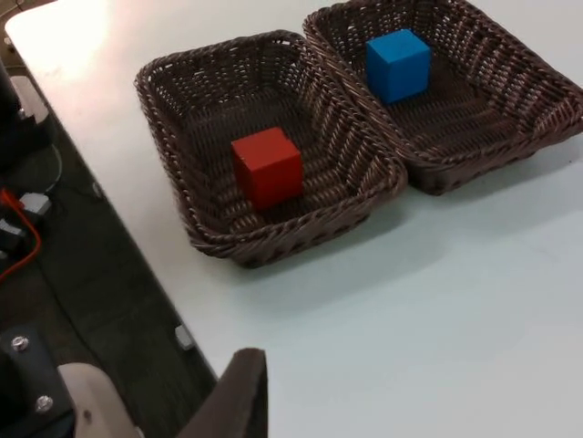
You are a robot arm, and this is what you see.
- Which horizontal direction does the basket at 495,105 take toward the blue cube at 397,57 in this image, right or left?
- left
- Which way must the basket at 495,105 move to reach the red cube at 266,157, left or right?
- left
- With an aperture of 4cm, is the gripper too narrow for the blue cube at 397,57?
- yes
- The blue cube at 397,57 stays where it is. Does the red cube at 266,157 need to move up or down in the image to get there?
- up
